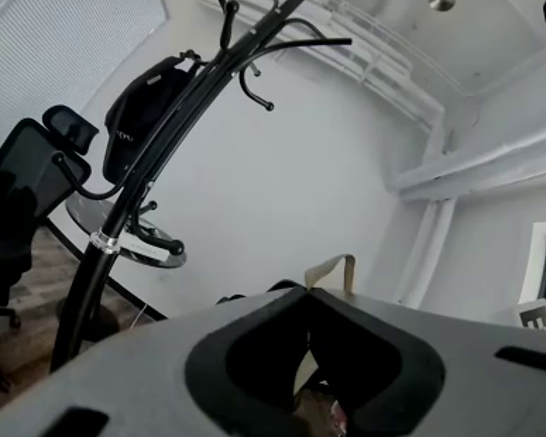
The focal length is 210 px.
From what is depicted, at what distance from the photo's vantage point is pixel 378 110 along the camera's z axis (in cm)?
178.9

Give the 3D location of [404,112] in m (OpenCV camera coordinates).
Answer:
(1.242, -0.997, 1.623)

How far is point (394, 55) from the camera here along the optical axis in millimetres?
1346

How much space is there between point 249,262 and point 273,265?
0.187m

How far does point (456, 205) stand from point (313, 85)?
1717mm

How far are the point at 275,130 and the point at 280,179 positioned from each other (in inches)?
17.96

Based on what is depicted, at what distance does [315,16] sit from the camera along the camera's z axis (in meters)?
1.297

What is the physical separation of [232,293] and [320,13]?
2450 millimetres

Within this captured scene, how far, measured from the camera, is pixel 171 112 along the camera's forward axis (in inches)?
12.57

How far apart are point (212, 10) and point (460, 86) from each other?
2857 millimetres

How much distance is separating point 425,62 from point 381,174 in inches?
45.95

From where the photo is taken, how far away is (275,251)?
1702mm

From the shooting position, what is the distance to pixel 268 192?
1.727 m

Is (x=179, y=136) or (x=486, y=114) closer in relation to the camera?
(x=179, y=136)

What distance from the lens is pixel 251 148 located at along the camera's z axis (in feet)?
5.750

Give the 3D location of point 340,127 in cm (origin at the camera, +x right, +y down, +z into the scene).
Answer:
(61.9, -84.0, 178.1)

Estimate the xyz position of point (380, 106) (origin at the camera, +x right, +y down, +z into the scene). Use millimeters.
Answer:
(1076, -1127, 1789)

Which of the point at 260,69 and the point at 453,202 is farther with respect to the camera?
the point at 260,69

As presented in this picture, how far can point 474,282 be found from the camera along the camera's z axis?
99.7 centimetres

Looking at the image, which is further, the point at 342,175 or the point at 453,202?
the point at 342,175

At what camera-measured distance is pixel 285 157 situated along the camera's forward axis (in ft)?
5.750
